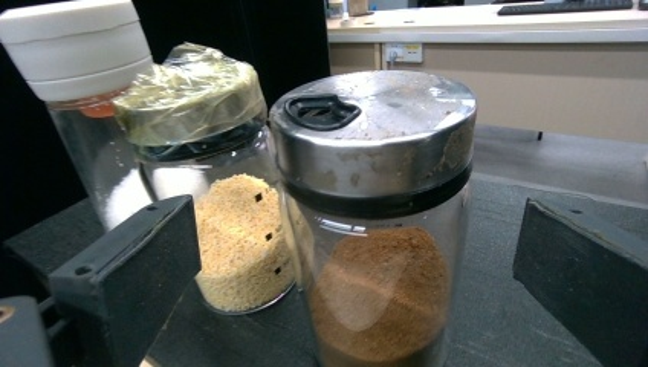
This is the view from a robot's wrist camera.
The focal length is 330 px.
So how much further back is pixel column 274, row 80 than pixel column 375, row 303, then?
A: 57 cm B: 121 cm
B
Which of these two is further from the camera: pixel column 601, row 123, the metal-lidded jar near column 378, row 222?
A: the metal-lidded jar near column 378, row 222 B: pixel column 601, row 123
B
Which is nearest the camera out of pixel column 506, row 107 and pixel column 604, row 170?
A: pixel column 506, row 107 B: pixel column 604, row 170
A
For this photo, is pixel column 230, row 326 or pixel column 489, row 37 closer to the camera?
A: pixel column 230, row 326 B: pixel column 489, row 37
A
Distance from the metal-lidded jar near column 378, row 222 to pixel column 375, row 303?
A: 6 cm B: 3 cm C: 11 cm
B
